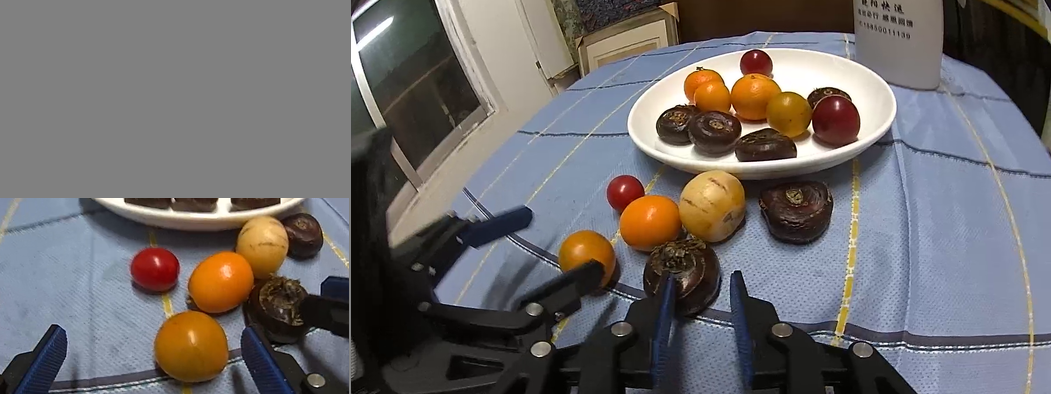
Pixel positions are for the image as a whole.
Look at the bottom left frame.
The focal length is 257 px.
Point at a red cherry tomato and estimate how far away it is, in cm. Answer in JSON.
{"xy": [155, 269], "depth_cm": 15.9}
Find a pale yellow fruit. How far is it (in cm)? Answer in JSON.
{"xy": [262, 246], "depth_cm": 14.8}
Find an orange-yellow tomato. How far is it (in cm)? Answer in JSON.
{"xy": [191, 346], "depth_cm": 11.3}
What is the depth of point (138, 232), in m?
0.219
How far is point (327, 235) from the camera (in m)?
0.199
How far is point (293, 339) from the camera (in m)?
0.129
